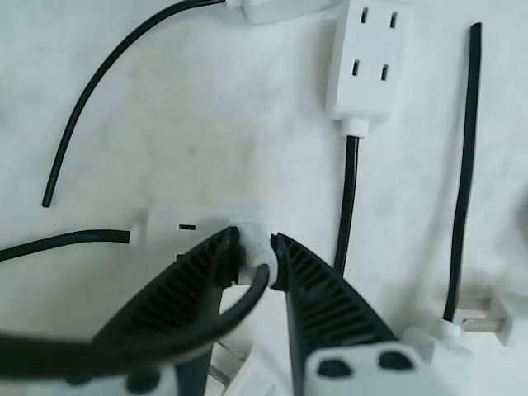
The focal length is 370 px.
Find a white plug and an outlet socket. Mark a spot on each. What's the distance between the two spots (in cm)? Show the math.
White plug: at (165, 231), depth: about 15.2 cm
Outlet socket: at (369, 62), depth: about 15.0 cm
Offset across the image: about 10.6 cm
Depth offset = 15.2 - 15.0 = 0.2 cm
Total distance = sqrt(offset across the image^2 + depth offset^2) = sqrt(10.6^2 + 0.2^2) = 10.6 cm
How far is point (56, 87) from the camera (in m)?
0.180
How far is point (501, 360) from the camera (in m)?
0.160
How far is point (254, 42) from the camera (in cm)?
16.8
